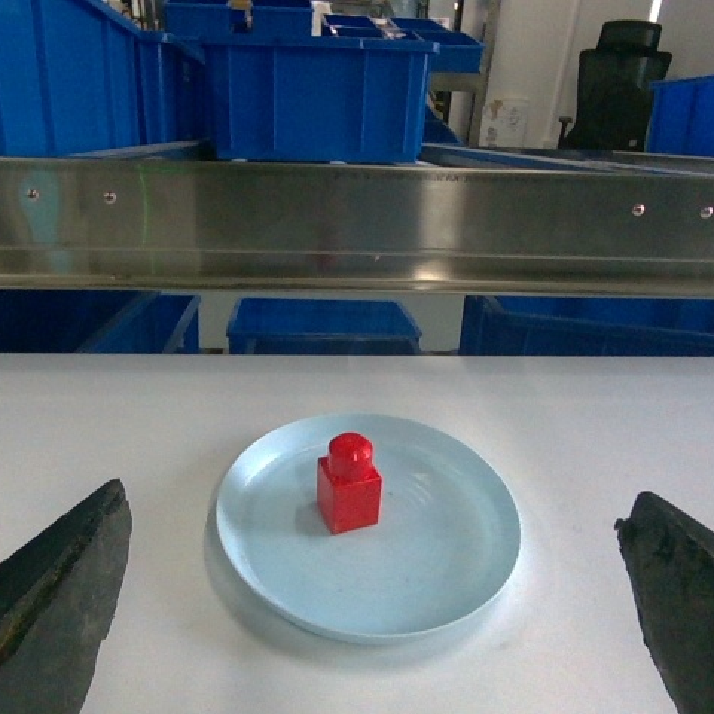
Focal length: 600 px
Q: Along the approach axis only, how far from the fingertips to the pale blue plate?
A: 168 mm
Q: Give the two-axis move, ignoring depth, that centers the gripper on the pale blue plate.
A: Right 60 mm, down 198 mm
